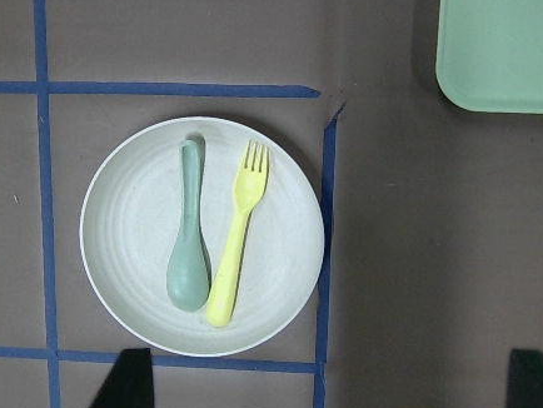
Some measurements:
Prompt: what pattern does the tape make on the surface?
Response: Grid-like straight lines

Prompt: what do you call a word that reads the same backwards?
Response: It's called a palindrome.

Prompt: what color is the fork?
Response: The fork is pale yellow.

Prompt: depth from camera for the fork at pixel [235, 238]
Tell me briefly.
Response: Roughly 487 mm from the viewpoint.

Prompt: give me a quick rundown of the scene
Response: A round plate holding two utensils sits on a flat surface marked off with tape. Part of another item with a rounded corner shows at the top right, and dark gripper tips poke in at the bottom.

